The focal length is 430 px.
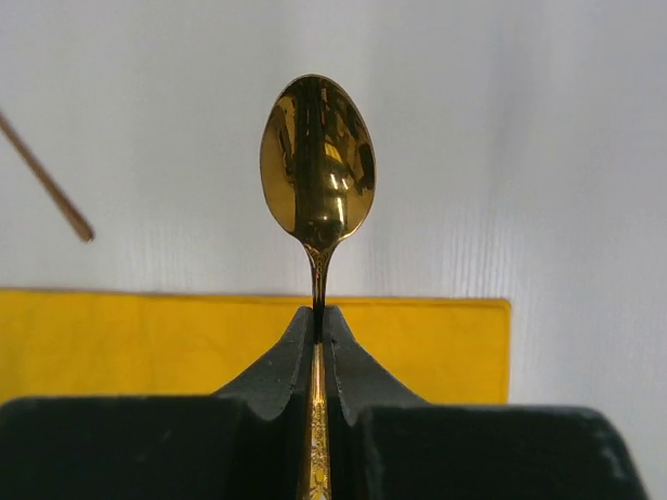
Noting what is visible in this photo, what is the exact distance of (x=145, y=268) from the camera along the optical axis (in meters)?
0.307

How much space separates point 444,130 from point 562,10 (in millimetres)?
97

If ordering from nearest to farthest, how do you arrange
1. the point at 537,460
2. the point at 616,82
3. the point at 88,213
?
the point at 537,460 → the point at 616,82 → the point at 88,213

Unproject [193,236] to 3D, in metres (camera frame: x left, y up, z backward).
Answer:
(0.100, 0.010, -0.300)

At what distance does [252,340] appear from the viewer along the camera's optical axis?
12.08 inches

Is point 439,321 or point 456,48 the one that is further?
point 439,321

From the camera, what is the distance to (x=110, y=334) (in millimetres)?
317

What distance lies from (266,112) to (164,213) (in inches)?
4.02

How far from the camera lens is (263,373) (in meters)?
0.087

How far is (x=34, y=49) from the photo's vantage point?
28.9cm

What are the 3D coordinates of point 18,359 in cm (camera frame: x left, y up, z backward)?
(24.8, -8.7, -32.7)

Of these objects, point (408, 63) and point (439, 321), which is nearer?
point (408, 63)

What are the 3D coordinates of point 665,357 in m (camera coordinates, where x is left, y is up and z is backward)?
(-0.225, -0.073, -0.285)

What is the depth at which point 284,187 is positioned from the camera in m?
0.129

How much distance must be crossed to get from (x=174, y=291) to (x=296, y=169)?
21.5 cm

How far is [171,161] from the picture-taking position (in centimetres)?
29.3

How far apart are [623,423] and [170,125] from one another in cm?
37.8

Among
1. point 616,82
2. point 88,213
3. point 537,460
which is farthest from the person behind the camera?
point 88,213

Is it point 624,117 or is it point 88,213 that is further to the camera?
point 88,213

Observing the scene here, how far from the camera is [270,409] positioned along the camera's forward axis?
0.065m

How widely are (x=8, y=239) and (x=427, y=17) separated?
33.6 cm

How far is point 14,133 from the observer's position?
30.0 centimetres

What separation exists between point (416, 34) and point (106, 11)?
0.206 m
